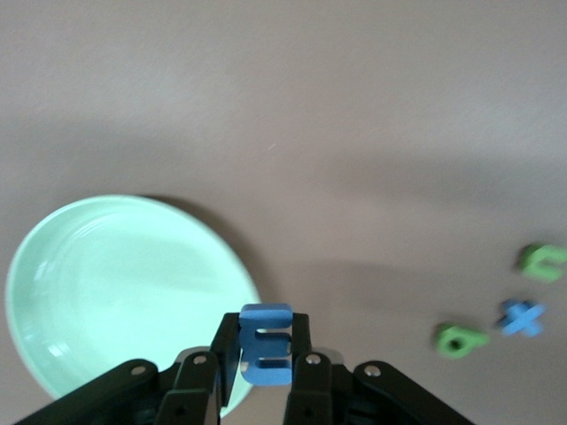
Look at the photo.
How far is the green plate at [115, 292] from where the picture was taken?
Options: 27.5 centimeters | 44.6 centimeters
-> 27.5 centimeters
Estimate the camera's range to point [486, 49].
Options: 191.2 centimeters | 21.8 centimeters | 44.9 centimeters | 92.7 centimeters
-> 21.8 centimeters
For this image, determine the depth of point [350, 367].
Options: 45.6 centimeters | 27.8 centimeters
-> 27.8 centimeters
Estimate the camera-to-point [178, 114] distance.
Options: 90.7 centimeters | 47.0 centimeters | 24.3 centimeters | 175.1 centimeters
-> 24.3 centimeters
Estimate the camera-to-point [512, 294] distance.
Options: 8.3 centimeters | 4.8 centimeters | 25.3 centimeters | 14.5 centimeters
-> 25.3 centimeters
